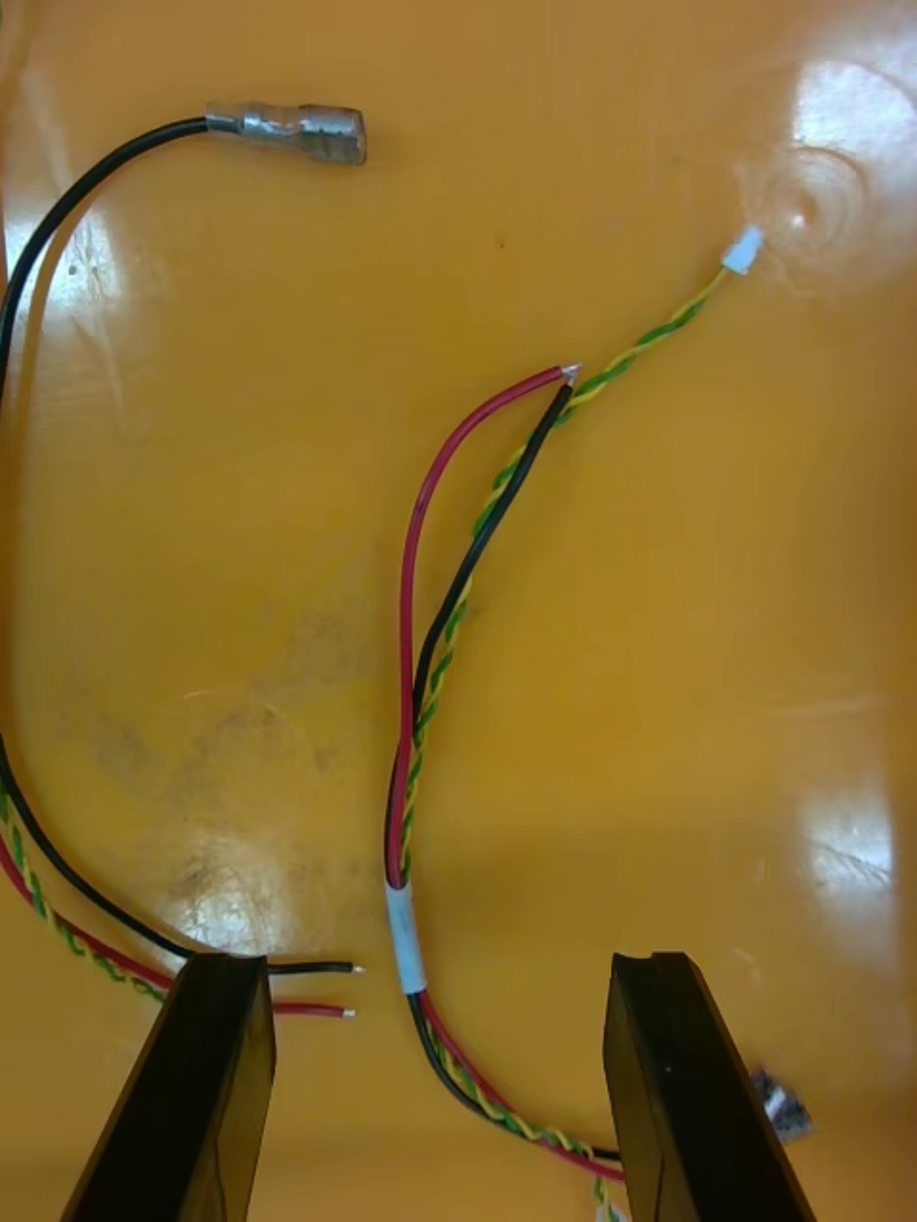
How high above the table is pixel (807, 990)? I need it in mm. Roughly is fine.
0 mm

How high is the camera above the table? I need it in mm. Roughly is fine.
122 mm

